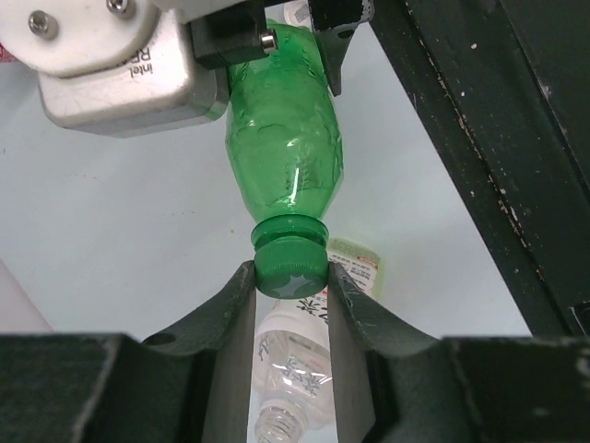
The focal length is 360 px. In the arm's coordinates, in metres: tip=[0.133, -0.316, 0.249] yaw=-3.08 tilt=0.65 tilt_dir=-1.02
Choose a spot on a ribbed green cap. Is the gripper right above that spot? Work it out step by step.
Ribbed green cap: pixel (291, 263)
Where the gripper would land: (376, 171)
Offset right in the picture ≈ 0.004 m
Offset up in the picture ≈ 0.008 m (measured parallel to the ground, though from here the point appears below the landing spot)
Picture right, in the arm's axes = (cos(yaw), sin(yaw)) = (cos(-3.08), sin(-3.08)) = (-0.998, -0.062)
Picture up, in the arm's axes = (-sin(yaw), cos(yaw)) = (0.062, -0.998)
Move = offset right × picture right + offset up × picture up = 0.004 × (-0.998, -0.062) + 0.008 × (0.062, -0.998) = (-0.003, -0.008) m
New position = tip + move = (0.133, -0.316) + (-0.003, -0.008) = (0.130, -0.324) m
Length of the move = √((-0.003)² + (-0.008)²) = 0.009 m
Lined up (within 0.02 m)? 0.009 < 0.02, so yes
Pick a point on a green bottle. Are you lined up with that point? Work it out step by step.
Green bottle: pixel (283, 142)
Where the gripper would land: (376, 171)
Offset right in the picture ≈ -0.014 m
Offset up in the picture ≈ 0.048 m
Picture right, in the arm's axes = (cos(yaw), sin(yaw)) = (cos(-3.08), sin(-3.08)) = (-0.998, -0.062)
Picture up, in the arm's axes = (-sin(yaw), cos(yaw)) = (0.062, -0.998)
Move = offset right × picture right + offset up × picture up = -0.014 × (-0.998, -0.062) + 0.048 × (0.062, -0.998) = (0.017, -0.047) m
New position = tip + move = (0.133, -0.316) + (0.017, -0.047) = (0.150, -0.363) m
Length of the move = √(0.017² + (-0.047)²) = 0.050 m
Lined up (within 0.02 m)? 0.050 ≥ 0.02, so no
